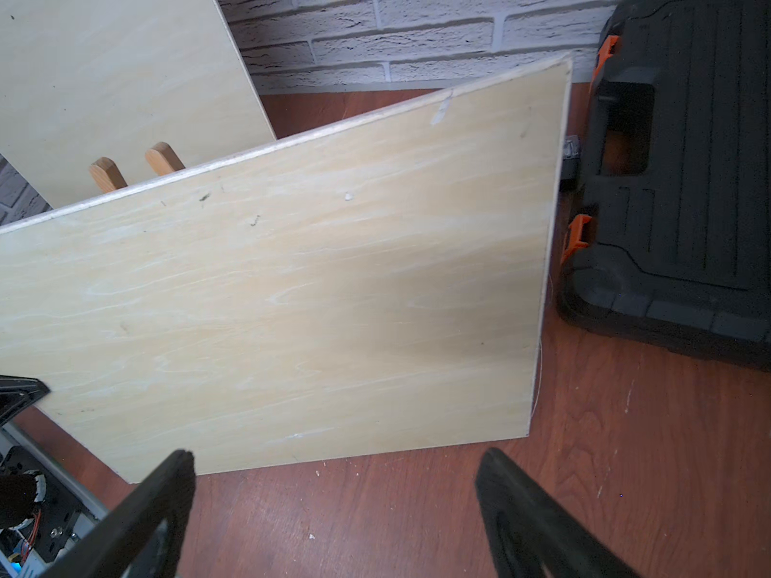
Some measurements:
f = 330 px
[request] Work out how far left or right the black tool case at (700, 175) is from the claw. Use a full sentence.
[reply] The side-to-side move that centers the gripper on the black tool case at (700, 175) is 30.2 cm to the right.
[request] Camera distance of the black tool case at (700, 175)? Use a full sentence.
[reply] From the lens, the black tool case at (700, 175) is about 27.1 cm away.
[request] Up or down relative to the camera picture to get the arm pointing at the black tool case at (700, 175)? Use a full sentence.
[reply] In the wrist camera image, pointing straight at the black tool case at (700, 175) requires the gripper to move up.
